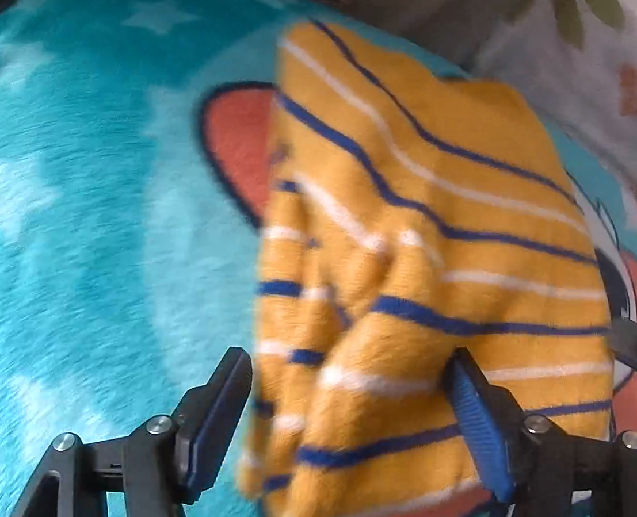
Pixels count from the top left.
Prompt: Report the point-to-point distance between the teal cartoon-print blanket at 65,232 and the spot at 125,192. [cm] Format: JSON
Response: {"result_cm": 4}

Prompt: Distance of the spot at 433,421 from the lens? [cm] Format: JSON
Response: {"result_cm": 10}

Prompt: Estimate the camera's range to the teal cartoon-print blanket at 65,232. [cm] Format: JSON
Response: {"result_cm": 13}

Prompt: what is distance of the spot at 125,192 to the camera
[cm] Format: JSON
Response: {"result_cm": 15}

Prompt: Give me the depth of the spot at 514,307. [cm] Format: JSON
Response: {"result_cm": 13}

